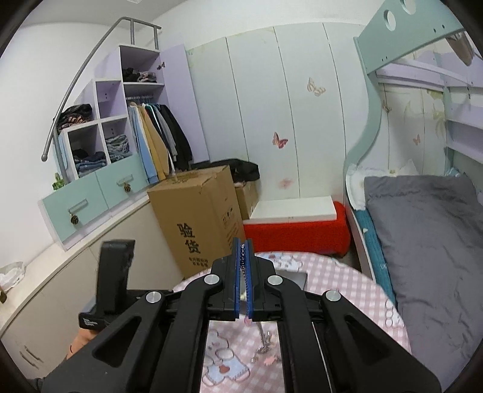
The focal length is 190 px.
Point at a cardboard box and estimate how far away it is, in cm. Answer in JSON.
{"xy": [196, 221], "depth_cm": 98.9}
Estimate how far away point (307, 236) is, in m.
1.214
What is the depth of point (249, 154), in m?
1.485
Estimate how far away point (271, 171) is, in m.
1.490
